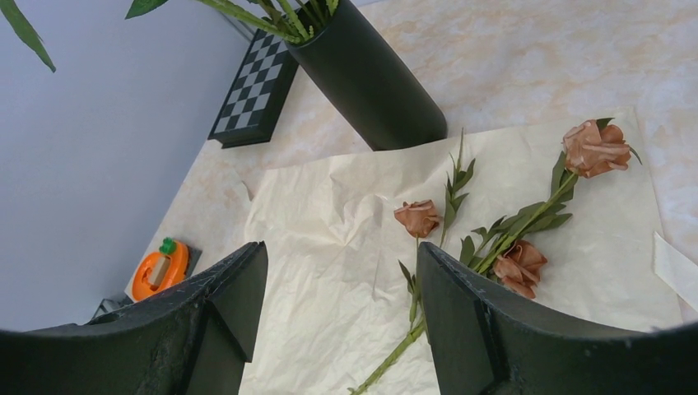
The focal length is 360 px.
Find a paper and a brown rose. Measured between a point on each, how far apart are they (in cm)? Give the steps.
Paper: pixel (335, 322), depth ≈ 42.1 cm
Brown rose: pixel (597, 150), depth ≈ 26.6 cm
Gap across the image ≈ 27.4 cm
Depth gap = 42.1 − 26.6 = 15.5 cm
Distance = √(gap across the image² + depth gap²) = √(27.4² + 15.5²) = 31.5 cm
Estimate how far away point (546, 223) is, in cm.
32.1
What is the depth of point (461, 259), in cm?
35.2
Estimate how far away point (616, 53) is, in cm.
37.0
